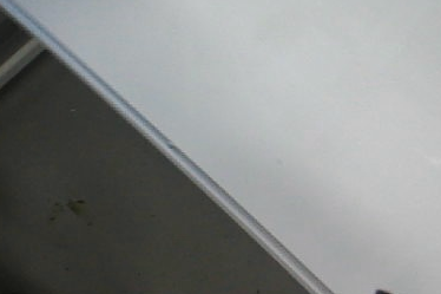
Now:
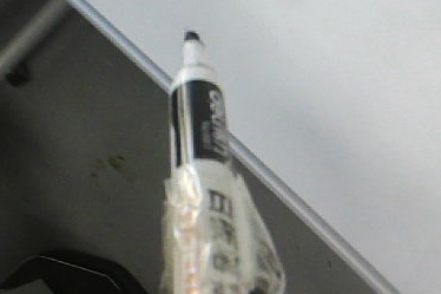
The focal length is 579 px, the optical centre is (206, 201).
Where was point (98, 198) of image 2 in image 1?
[55, 243]
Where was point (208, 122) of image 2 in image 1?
moved
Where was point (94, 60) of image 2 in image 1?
[57, 105]
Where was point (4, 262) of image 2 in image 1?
out of view
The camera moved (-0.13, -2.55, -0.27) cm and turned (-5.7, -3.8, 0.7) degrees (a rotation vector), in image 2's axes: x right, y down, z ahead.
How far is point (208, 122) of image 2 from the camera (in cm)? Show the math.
In image 1: it moved, so can't triangulate
Depth by eye: about 14.5 cm
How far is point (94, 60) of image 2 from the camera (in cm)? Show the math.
In image 1: (57, 105)
Lens distortion: small
Without the rotation = (57, 105) rotated by (5.7, 3.8, -0.7) degrees = (93, 48)
Disparity in y = 48 - 60 = -12 px
Pixels from centre = 48 - 201 = -153 px
Depth = (focal length * move down - pixels from centre * move ahead) / disparity = (579 * (-2.55) - (-153) * (-0.27)) / (-12) = (-1476.45 - 41.31) / (-12) = -1517.76 / (-12) = 126.5 cm
